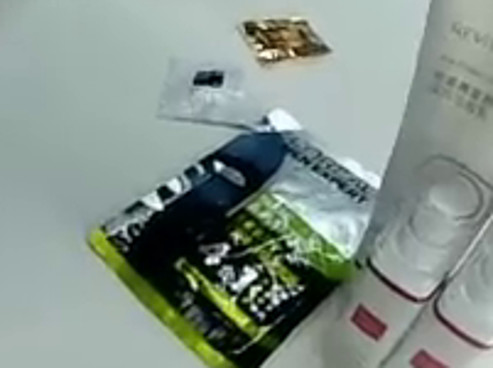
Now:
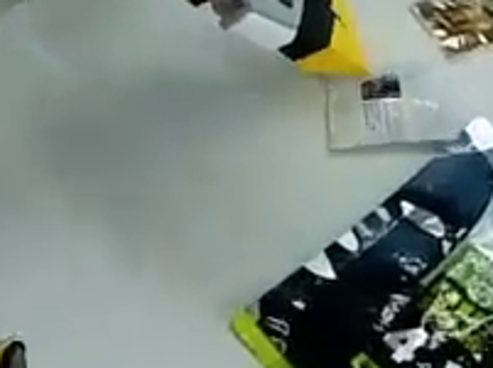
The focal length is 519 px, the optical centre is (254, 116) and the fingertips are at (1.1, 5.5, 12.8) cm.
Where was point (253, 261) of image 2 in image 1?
[100, 193]
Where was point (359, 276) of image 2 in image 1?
[181, 208]
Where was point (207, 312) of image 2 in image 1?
[66, 230]
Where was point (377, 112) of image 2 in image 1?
[198, 96]
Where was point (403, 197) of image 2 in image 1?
[215, 158]
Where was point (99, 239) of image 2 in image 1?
out of view
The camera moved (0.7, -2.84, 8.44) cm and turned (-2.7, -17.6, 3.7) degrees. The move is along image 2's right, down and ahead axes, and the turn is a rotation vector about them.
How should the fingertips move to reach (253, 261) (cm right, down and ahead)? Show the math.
Match in image 1: (100, 193)
Lens distortion: small
Without the rotation = (100, 193) rotated by (2.7, 17.6, -3.7) degrees = (268, 170)
Parallax in y = 170 - 261 = -91 px
Pixels from centre = 170 - 116 = 54 px
Depth = (focal length × move down - pixels from centre × move ahead) / parallax = (519 × (-2.84) - 54 × 8.44) / (-91) = (-1473.96 - 455.76) / (-91) = -1929.72 / (-91) = 21.2 cm
Right of the camera ≈ 0.0 cm
Down from the camera ≈ 6.1 cm
Offset = (right, down, depth) - fingertips = (0.0, 6.1, 21.2) - (1.1, 5.5, 12.8) = (-1.1, 0.6, 8.4) cm
Between the fingers? no
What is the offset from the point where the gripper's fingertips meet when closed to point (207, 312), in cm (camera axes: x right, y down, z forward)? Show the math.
Match in image 1: (66, 230)
Lens distortion: significant, but it mostly cancels in the depth
Without the rotation = (66, 230) rotated by (2.7, 17.6, -3.7) degrees = (240, 205)
Parallax in y = 205 - 312 = -107 px
Pixels from centre = 205 - 116 = 89 px
Depth = (focal length × move down - pixels from centre × move ahead) / parallax = (519 × (-2.84) - 89 × 8.44) / (-107) = (-1473.96 - 751.16) / (-107) = -2225.12 / (-107) = 20.8 cm
Right of the camera ≈ -2.0 cm
Down from the camera ≈ 8.3 cm
Offset = (right, down, depth) - fingertips = (-2.0, 8.3, 20.8) - (1.1, 5.5, 12.8) = (-3.1, 2.8, 8.0) cm
Between the fingers? no
